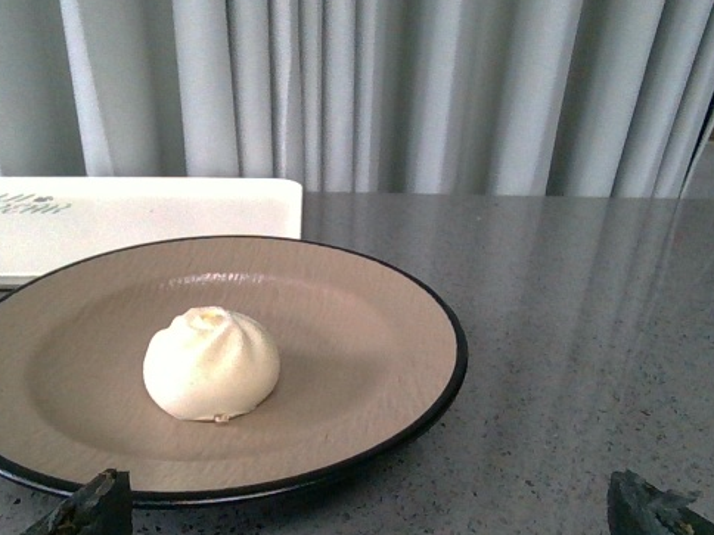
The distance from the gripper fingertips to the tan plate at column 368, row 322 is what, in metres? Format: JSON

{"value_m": 0.206}

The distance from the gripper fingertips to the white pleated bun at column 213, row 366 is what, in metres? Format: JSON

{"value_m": 0.144}

